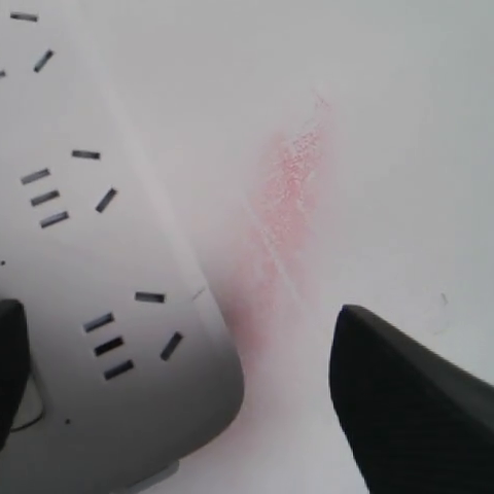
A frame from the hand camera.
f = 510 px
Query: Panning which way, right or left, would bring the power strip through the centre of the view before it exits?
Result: left
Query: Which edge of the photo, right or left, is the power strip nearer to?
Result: left
